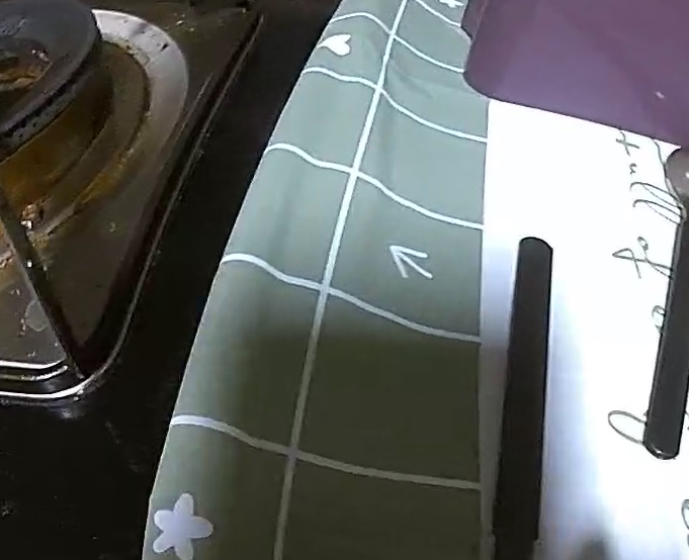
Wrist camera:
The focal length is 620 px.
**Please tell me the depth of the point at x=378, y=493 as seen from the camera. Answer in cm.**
Depth: 14.5 centimeters.

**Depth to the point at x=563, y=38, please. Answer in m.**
Roughly 0.229 meters from the viewpoint.

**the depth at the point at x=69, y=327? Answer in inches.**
Approximately 6.1 inches.

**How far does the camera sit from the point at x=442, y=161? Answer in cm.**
It's about 22.8 centimeters away.

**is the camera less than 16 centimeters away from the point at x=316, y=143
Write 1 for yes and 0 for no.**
0

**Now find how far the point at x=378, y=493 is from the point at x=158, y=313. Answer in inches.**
~3.1 inches

